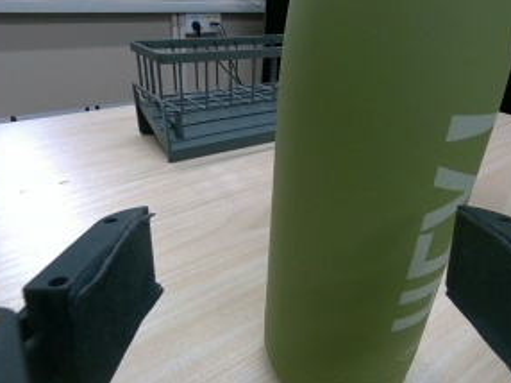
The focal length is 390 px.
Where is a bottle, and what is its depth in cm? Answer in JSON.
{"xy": [383, 190], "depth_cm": 10.9}
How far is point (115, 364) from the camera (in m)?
0.079
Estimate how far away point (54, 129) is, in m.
0.458
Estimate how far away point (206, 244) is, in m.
0.269
